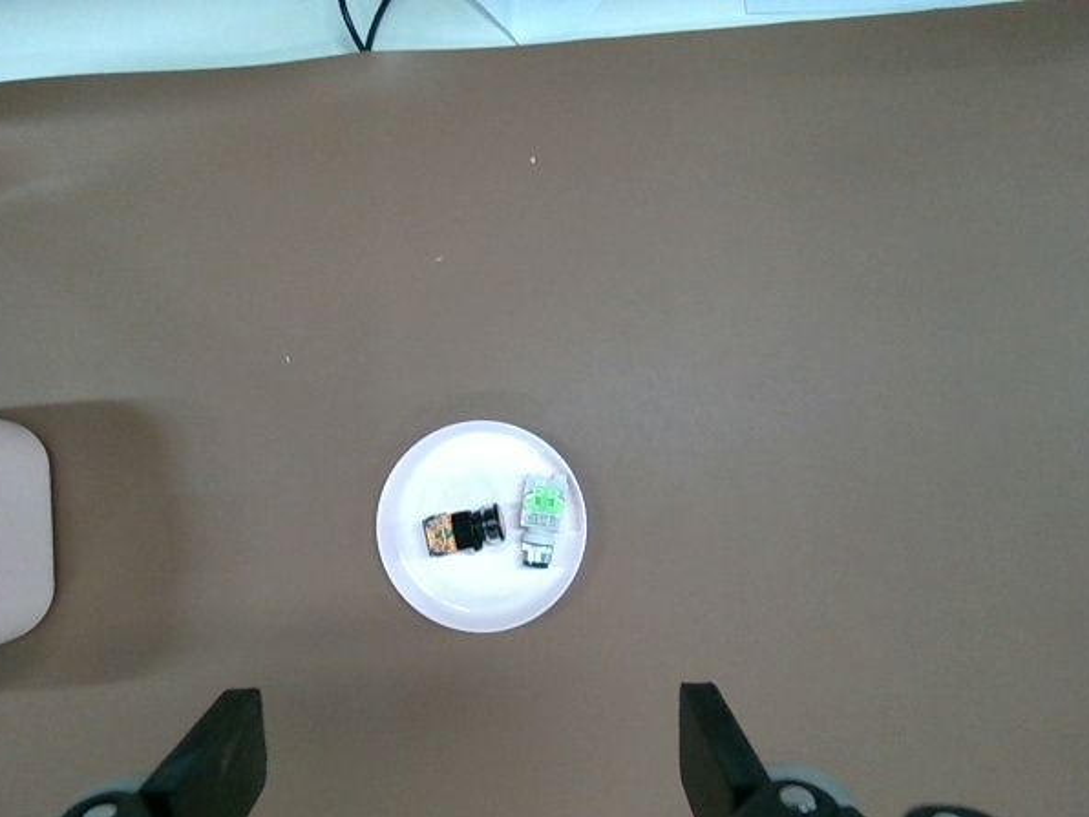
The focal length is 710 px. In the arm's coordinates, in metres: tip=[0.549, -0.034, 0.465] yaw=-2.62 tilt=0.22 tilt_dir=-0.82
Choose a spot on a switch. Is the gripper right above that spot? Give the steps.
Switch: pixel (465, 530)
Going straight down, the gripper lands at: (527, 559)
Error right in the image: about -0.053 m
Error up in the image: about 0.026 m
Image right, in the arm's axes = (cos(yaw), sin(yaw)) = (cos(-2.62), sin(-2.62)) = (-0.867, -0.498)
Image up, in the arm's axes = (-sin(yaw), cos(yaw)) = (0.498, -0.867)
Move = error right * image right + error up * image up = -0.053 * (-0.867, -0.498) + 0.026 * (0.498, -0.867) = (0.059, 0.004) m
New position = tip + move = (0.549, -0.034) + (0.059, 0.004) = (0.608, -0.030) m
Distance to move = sqrt(0.059^2 + 0.004^2) = 0.059 m
Lined up (within 0.02 m)? 0.059 >= 0.02, so no
